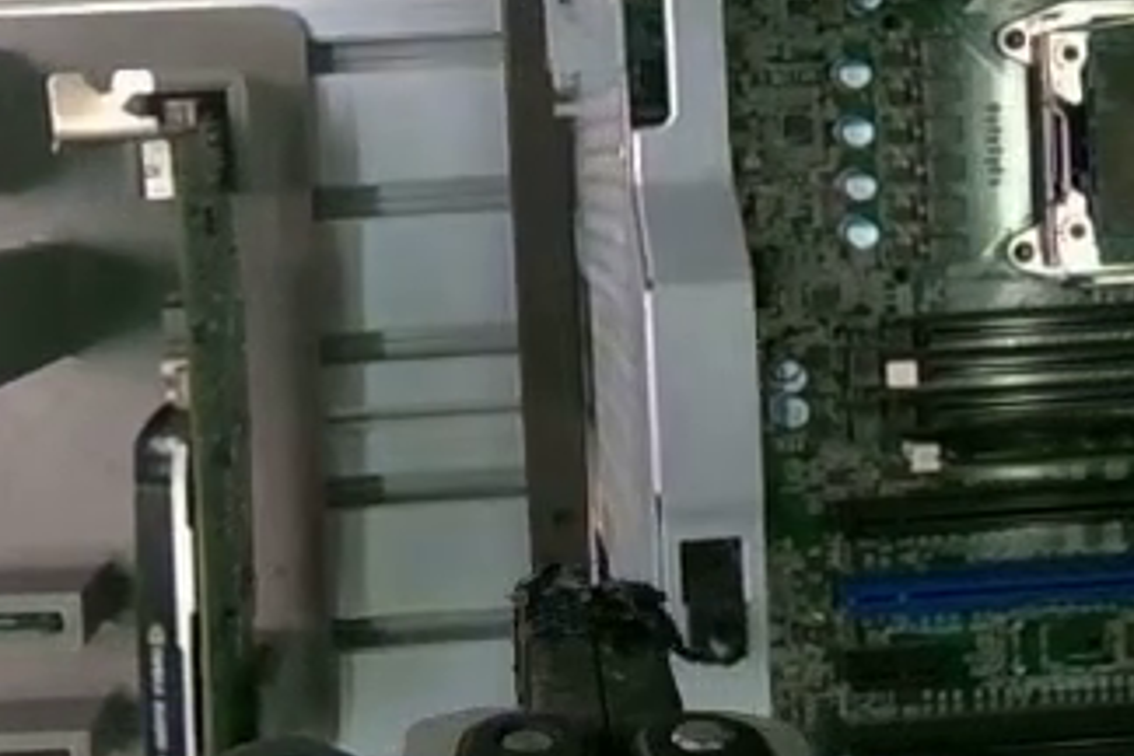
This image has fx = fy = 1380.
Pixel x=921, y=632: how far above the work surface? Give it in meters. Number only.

0.017

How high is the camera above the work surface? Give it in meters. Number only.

0.376

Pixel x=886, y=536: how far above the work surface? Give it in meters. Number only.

0.020

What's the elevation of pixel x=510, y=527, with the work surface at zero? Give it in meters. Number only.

0.000

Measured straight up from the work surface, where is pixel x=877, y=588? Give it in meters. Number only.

0.019

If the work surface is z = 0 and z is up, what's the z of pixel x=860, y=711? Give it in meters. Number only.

0.017

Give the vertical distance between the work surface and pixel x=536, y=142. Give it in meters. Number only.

0.019

